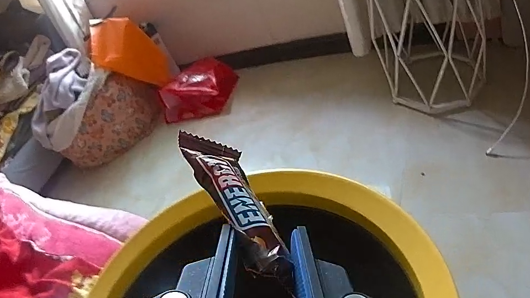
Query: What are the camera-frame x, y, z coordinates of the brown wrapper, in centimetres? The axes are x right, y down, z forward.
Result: (-2.0, 0.5, 13.8)
